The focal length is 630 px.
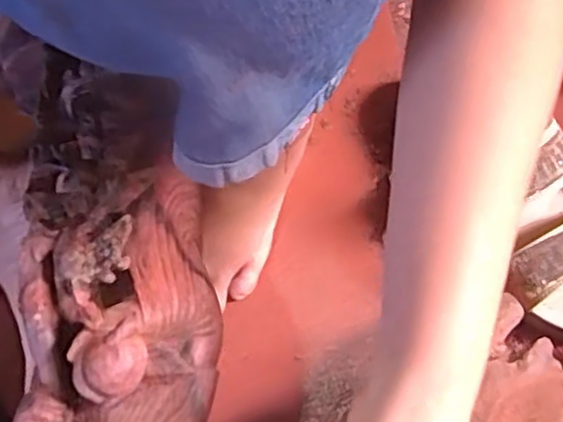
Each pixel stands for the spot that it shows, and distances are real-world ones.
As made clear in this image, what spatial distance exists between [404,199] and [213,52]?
128mm

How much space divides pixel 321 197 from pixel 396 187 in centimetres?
19.8

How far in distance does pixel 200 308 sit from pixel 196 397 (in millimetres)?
41

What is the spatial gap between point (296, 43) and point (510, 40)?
11.3cm

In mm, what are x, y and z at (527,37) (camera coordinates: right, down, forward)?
(106, -75, 250)

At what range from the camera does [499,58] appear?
0.25m

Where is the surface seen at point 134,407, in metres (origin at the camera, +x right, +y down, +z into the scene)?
(-0.064, 0.088, 0.333)

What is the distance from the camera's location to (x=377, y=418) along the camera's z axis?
0.24 metres

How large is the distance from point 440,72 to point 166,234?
0.18 m

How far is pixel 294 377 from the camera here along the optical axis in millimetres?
447

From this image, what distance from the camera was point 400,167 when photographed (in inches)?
11.26

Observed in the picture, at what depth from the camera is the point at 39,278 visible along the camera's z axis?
35.2 cm

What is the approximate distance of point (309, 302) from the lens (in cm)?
45.5

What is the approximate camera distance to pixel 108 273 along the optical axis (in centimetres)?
33.0

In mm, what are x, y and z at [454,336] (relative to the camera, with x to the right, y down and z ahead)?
(67, 47, 242)

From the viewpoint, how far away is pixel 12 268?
46.3cm

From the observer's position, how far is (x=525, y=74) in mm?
253
